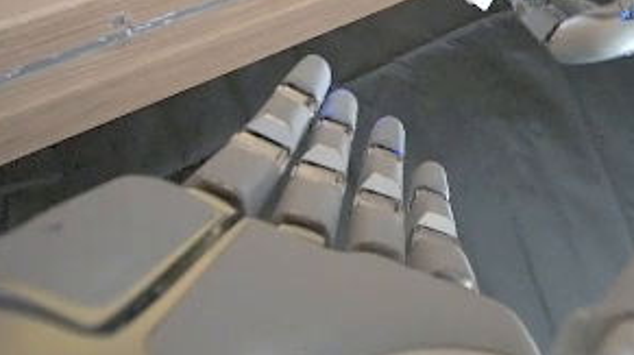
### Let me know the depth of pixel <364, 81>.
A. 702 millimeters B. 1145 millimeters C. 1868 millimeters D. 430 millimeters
A. 702 millimeters

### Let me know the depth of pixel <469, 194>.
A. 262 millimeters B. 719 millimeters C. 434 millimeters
B. 719 millimeters

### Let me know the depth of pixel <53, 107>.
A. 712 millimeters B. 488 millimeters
B. 488 millimeters

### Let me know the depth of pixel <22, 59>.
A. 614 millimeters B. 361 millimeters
B. 361 millimeters

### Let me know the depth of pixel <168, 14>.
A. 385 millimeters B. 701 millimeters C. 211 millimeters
A. 385 millimeters

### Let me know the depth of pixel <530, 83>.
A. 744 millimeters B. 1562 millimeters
A. 744 millimeters

